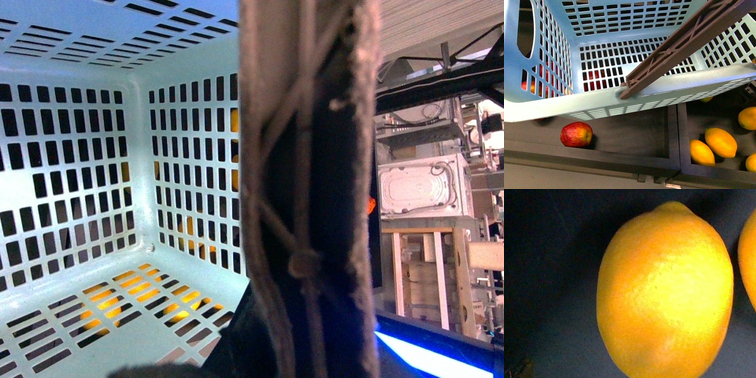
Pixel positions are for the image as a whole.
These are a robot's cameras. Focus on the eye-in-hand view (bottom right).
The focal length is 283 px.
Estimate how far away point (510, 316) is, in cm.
18.6
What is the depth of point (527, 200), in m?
0.171
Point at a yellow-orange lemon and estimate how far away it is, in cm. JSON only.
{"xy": [664, 296], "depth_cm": 10.3}
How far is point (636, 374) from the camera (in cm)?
11.7
